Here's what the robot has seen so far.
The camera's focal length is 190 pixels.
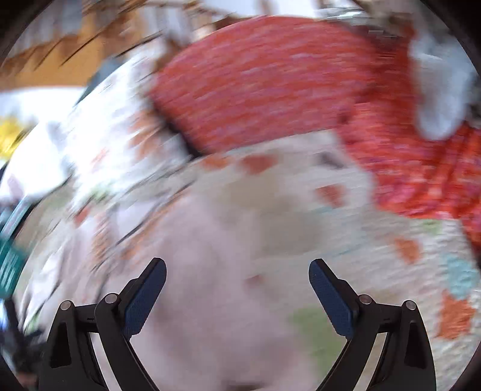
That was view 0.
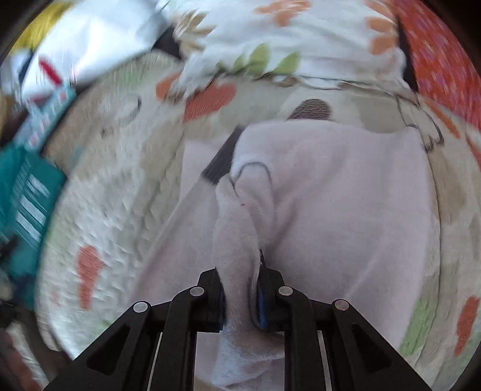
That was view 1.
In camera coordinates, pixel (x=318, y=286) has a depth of twelve centimetres.
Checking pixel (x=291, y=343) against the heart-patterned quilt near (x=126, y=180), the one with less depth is pixel (x=291, y=343).
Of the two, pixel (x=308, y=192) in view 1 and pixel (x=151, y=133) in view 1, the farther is pixel (x=151, y=133) in view 1.
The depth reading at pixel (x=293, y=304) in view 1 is seven centimetres.
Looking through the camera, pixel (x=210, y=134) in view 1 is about twenty-three centimetres away.
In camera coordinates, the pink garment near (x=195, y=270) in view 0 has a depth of twenty-four centimetres.
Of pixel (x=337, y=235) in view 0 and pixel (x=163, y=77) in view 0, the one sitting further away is pixel (x=163, y=77) in view 0.
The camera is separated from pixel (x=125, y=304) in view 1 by sixteen centimetres.
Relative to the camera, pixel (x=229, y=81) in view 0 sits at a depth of forty-one centimetres.
